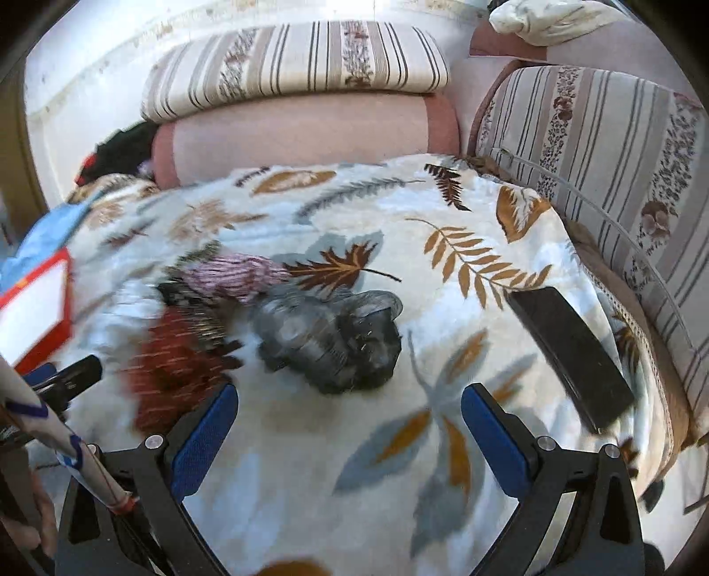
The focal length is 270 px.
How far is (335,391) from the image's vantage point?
177 millimetres

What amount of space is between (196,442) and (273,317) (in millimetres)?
87

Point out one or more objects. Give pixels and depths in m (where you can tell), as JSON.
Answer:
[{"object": "box", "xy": [36, 306]}, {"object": "plaid scrunchie", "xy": [231, 275], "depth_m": 0.192}, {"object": "black phone", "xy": [572, 350], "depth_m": 0.179}, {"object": "white stick", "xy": [58, 439]}, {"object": "grey scrunchie", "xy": [328, 337], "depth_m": 0.136}, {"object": "pink bolster", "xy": [301, 129], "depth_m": 0.518}]

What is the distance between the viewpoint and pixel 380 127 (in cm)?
53.1

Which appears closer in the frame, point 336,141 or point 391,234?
point 391,234

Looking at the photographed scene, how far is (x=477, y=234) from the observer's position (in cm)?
32.2

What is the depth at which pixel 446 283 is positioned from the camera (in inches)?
9.90

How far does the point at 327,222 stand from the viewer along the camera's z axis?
339 mm

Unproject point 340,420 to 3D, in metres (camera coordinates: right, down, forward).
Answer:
(-0.006, 0.073, 0.162)

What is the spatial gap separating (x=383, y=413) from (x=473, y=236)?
25.9 centimetres

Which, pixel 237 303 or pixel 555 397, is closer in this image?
pixel 555 397

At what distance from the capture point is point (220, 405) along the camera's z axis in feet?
0.292

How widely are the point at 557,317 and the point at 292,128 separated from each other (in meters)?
0.613

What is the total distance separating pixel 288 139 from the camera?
0.527m

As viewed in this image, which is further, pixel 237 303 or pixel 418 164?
pixel 418 164

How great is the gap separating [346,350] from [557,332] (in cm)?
20.0

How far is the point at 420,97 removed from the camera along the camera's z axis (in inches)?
20.16

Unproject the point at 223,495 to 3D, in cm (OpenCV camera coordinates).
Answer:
(-7.6, 11.4, 12.1)
